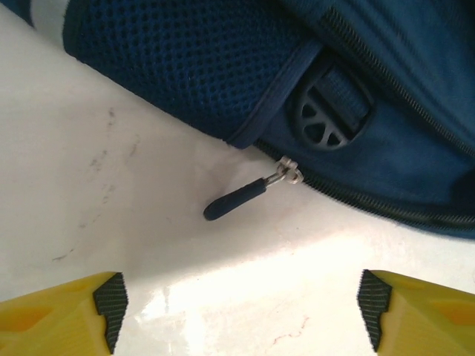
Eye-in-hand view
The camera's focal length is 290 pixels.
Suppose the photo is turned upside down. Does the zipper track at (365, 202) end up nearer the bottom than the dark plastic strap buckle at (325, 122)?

No.

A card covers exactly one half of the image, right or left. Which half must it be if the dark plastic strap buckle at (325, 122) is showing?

Left.

